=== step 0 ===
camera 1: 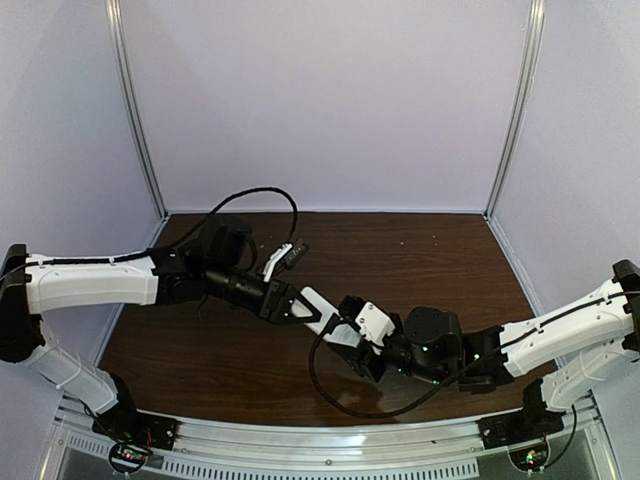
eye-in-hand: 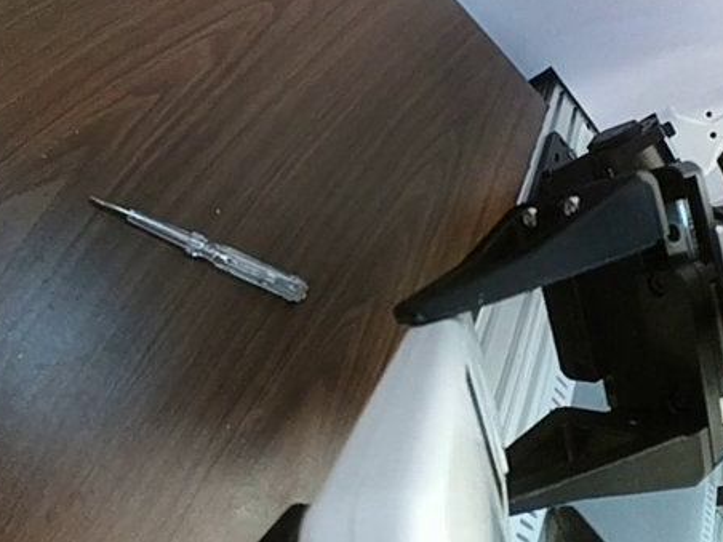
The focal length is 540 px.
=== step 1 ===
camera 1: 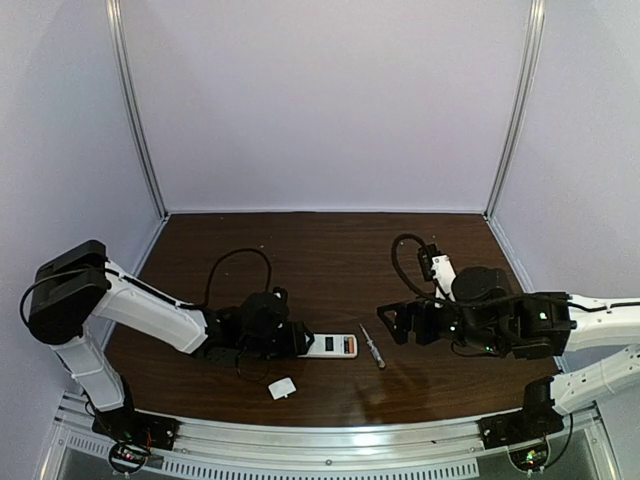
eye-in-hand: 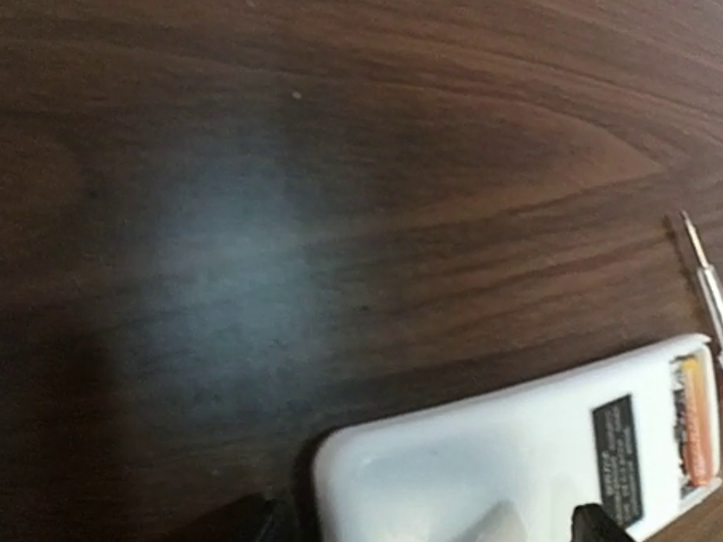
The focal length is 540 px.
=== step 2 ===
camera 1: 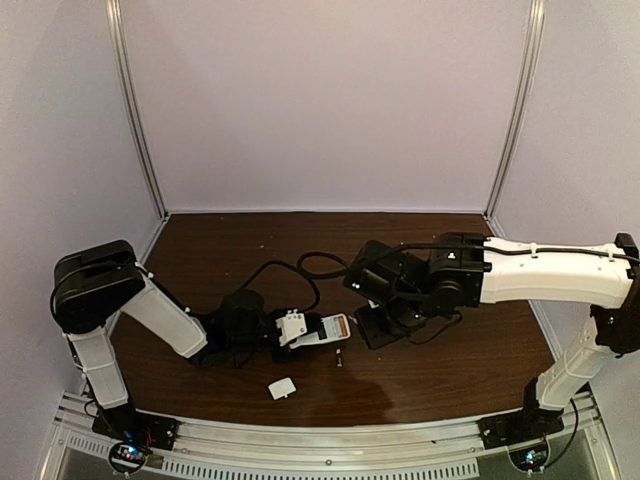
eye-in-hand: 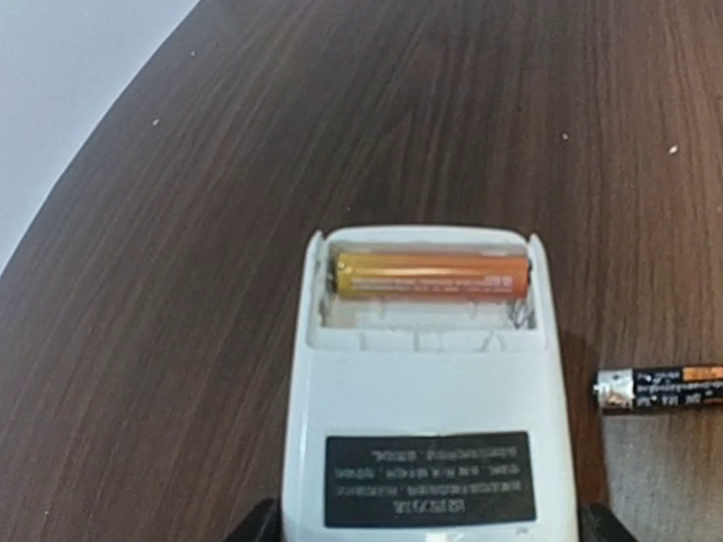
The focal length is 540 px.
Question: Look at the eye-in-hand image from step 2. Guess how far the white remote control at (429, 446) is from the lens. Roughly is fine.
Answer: 91 millimetres

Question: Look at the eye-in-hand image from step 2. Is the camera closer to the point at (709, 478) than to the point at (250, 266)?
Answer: yes

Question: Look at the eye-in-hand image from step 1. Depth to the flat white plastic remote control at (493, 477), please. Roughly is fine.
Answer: 105 millimetres

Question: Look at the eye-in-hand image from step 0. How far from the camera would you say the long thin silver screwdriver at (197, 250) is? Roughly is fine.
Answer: 284 millimetres

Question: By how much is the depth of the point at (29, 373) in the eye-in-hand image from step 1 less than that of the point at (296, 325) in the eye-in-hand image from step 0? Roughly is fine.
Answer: 222 millimetres

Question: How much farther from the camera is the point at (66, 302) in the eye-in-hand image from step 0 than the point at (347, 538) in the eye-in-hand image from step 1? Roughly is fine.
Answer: 145 millimetres

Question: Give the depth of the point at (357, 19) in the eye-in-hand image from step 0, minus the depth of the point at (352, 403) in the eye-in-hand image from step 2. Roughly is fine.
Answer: 341 millimetres

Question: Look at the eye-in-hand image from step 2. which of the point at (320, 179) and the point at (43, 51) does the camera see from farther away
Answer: the point at (43, 51)

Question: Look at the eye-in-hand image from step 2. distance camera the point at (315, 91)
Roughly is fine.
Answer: 307 millimetres

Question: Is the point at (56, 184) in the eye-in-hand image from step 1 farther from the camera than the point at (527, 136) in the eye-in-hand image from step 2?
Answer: no

